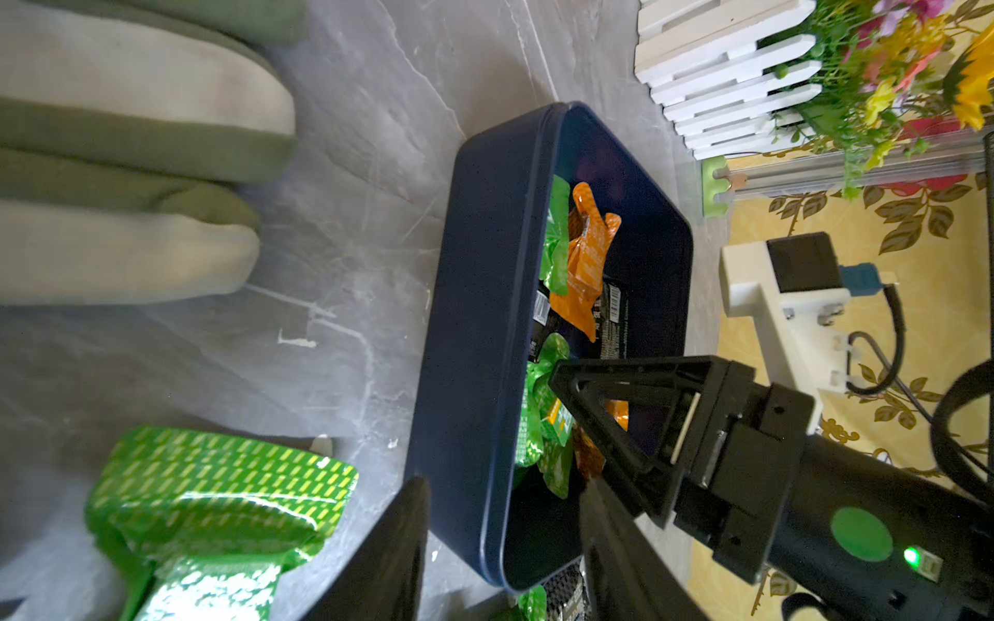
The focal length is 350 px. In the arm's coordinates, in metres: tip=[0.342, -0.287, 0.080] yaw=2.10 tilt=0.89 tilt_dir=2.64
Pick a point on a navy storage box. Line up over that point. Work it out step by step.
Navy storage box: at (481, 348)
Going straight down, the gripper lands at: (370, 421)
Offset right in the picture ≈ 0.029 m
Offset up in the picture ≈ 0.030 m
Picture right, in the arm's axes = (cos(yaw), sin(yaw)) = (cos(2.10), sin(2.10)) = (-0.505, 0.863)
Picture up, in the arm's axes = (-sin(yaw), cos(yaw)) = (-0.863, -0.505)
Move = offset right * picture right + offset up * picture up = 0.029 * (-0.505, 0.863) + 0.030 * (-0.863, -0.505) = (-0.041, 0.010) m
Goal = tip + move = (0.342, -0.287) + (-0.041, 0.010) = (0.301, -0.277) m
Length of the move = sqrt((-0.041)^2 + 0.010^2) = 0.042 m
Lined up to begin with (within 0.02 m)? 0.042 >= 0.02, so no
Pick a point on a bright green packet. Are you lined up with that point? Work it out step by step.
Bright green packet: at (554, 272)
Going straight down, the gripper lands at: (370, 421)
Offset right in the picture ≈ 0.103 m
Offset up in the picture ≈ 0.059 m
Picture right, in the arm's axes = (cos(yaw), sin(yaw)) = (cos(2.10), sin(2.10)) = (-0.505, 0.863)
Picture up, in the arm's axes = (-sin(yaw), cos(yaw)) = (-0.863, -0.505)
Move = offset right * picture right + offset up * picture up = 0.103 * (-0.505, 0.863) + 0.059 * (-0.863, -0.505) = (-0.103, 0.059) m
Goal = tip + move = (0.342, -0.287) + (-0.103, 0.059) = (0.239, -0.228) m
Length of the move = sqrt((-0.103)^2 + 0.059^2) = 0.119 m
Lined up (within 0.02 m)? 0.119 >= 0.02, so no
